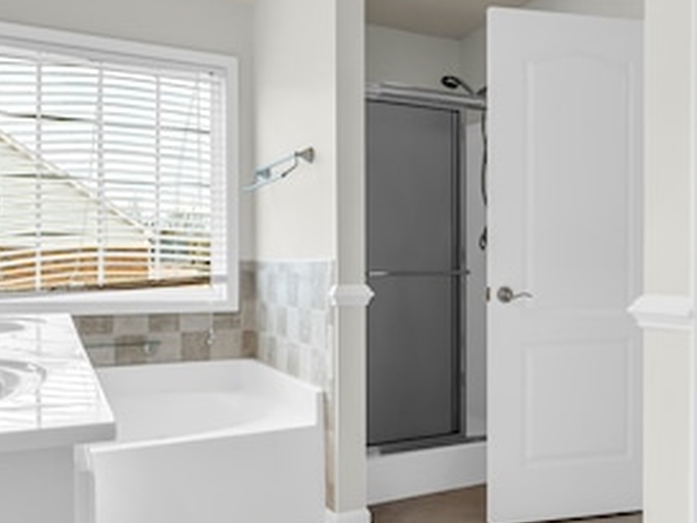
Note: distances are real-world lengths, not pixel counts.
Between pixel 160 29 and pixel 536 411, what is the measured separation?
2.56 meters

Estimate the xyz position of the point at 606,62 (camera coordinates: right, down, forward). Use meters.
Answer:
(1.02, -0.78, 2.71)

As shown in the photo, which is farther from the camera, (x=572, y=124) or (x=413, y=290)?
(x=413, y=290)

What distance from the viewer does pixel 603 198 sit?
8.95 feet

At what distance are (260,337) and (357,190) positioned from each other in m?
1.18

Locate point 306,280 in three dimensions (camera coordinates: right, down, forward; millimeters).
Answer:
(-172, 86, 3005)

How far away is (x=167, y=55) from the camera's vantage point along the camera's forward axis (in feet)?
11.7

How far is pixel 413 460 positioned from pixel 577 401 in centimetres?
82

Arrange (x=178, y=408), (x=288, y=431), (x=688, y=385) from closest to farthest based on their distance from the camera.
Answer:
(x=688, y=385) → (x=288, y=431) → (x=178, y=408)

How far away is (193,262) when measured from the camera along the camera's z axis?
3693 millimetres

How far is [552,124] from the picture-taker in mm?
2669

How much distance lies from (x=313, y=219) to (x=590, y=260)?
3.74 feet

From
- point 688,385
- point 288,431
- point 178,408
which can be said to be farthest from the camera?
point 178,408

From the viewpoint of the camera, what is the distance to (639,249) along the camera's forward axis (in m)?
2.74

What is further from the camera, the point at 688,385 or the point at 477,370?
the point at 477,370

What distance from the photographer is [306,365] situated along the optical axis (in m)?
3.01

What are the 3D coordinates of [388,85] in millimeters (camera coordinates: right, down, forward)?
(197, -826, 3328)

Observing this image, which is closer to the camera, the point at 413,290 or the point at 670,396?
the point at 670,396

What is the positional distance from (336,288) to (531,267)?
2.49 ft

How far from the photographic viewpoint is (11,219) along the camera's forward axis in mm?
3365

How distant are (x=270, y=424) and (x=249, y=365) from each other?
77 centimetres

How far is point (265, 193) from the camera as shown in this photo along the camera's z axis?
3546 mm

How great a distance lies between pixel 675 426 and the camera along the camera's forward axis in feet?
5.03
